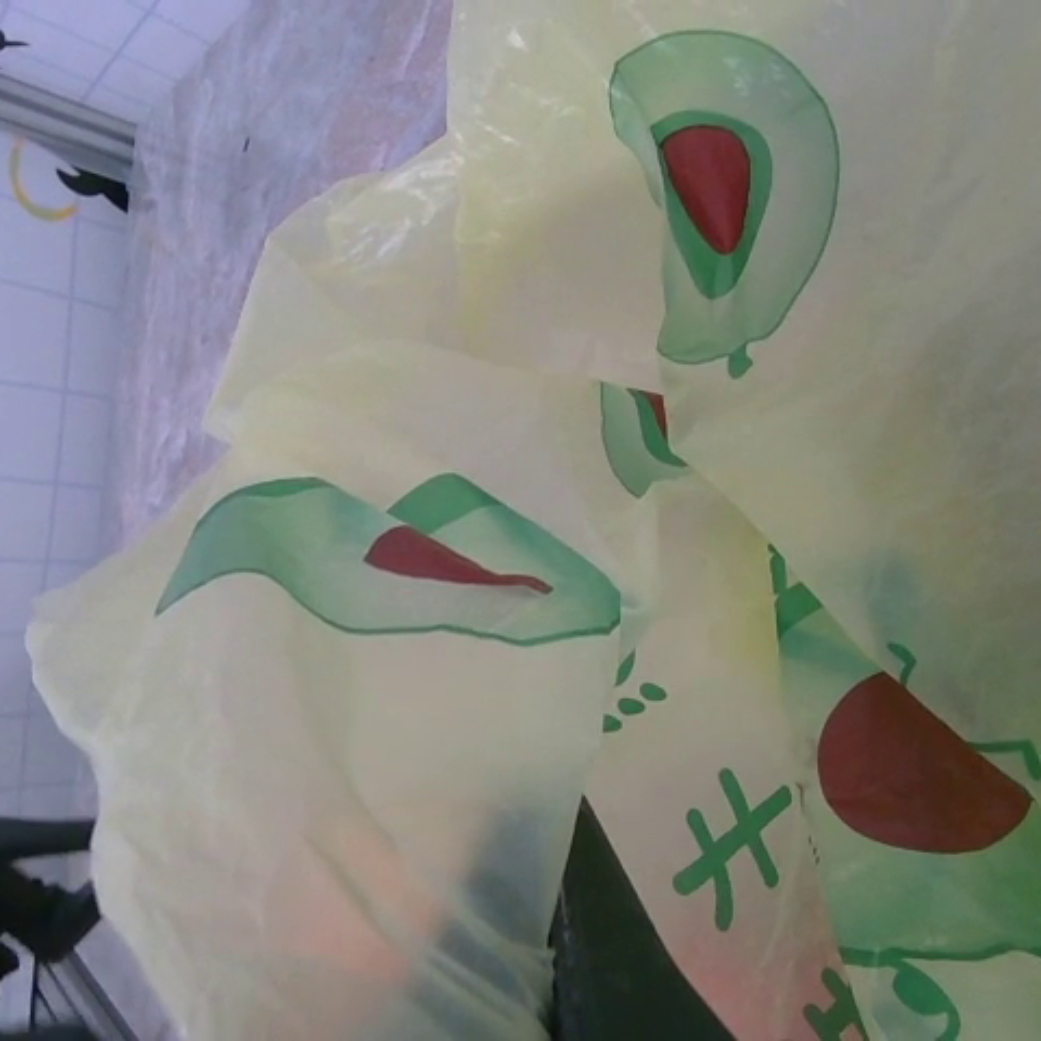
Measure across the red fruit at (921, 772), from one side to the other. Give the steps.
True size ≈ 3.3 cm
Opposite edges: (867, 836), (954, 734)
Apparent size = sqrt((954 - 867)^2 + (836 - 734)^2) = 134 px
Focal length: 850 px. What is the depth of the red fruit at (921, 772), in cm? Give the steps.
Depth = focal length * true size / apparent size = 850 * 3.3 / 134 = 20.9 cm
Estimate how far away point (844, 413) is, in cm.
21.5
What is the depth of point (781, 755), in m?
0.22
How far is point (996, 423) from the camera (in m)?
0.20
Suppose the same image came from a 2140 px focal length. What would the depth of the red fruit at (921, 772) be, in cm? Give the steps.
Depth = focal length * true size / apparent size = 2140 * 3.3 / 134 = 52.7 cm
